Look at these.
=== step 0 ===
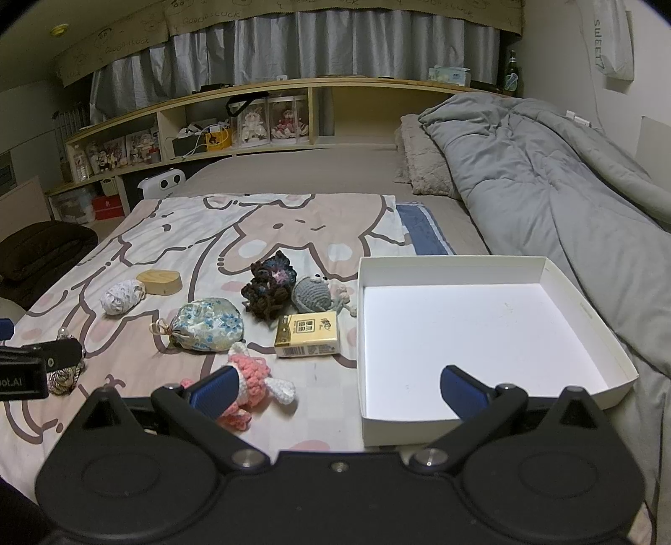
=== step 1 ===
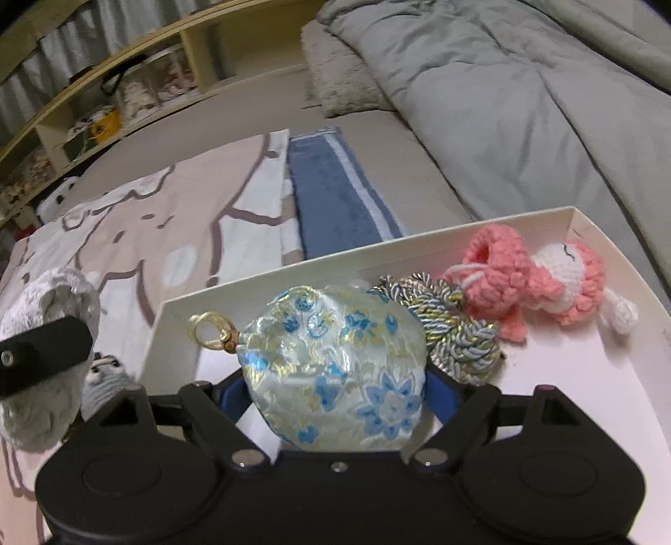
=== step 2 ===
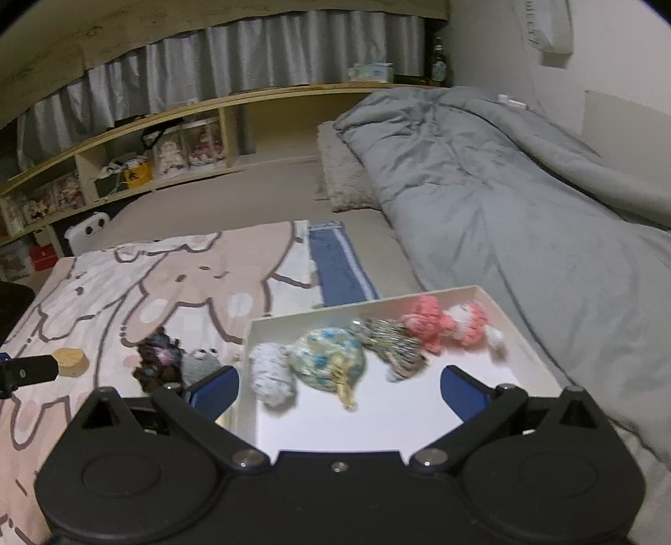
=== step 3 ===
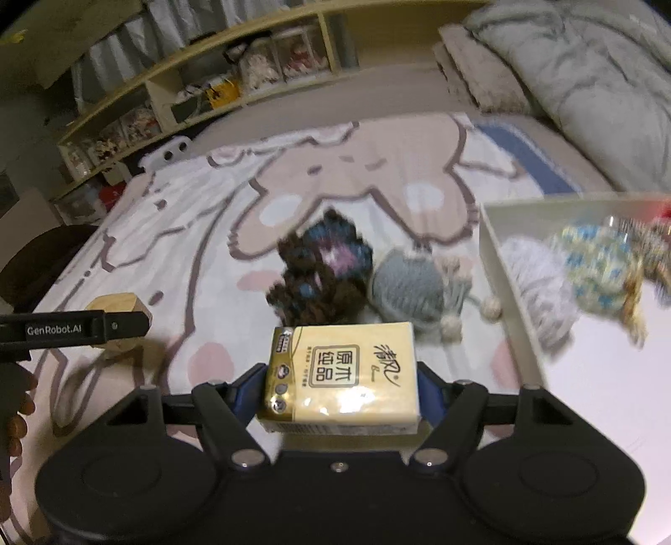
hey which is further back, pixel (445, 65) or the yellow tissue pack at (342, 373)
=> Pixel (445, 65).
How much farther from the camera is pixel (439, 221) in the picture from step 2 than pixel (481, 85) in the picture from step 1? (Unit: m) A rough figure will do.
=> 0.24 m.
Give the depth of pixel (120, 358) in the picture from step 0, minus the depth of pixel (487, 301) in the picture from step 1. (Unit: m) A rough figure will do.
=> 0.17 m.
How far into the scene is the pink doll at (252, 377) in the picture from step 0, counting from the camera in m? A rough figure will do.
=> Roughly 0.28 m.
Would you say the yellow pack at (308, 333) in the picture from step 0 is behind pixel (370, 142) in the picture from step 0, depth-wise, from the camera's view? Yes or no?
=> No.
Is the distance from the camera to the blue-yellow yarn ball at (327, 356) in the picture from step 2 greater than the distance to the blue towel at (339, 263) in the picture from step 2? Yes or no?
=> No.
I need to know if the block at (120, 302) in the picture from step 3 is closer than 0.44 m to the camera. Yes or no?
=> Yes.
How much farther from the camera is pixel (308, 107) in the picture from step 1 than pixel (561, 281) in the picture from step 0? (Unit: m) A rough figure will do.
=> 0.21 m.
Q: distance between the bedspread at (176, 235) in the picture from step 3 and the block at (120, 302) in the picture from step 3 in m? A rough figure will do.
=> Roughly 0.21 m.
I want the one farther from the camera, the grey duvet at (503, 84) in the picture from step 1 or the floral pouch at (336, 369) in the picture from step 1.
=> The grey duvet.
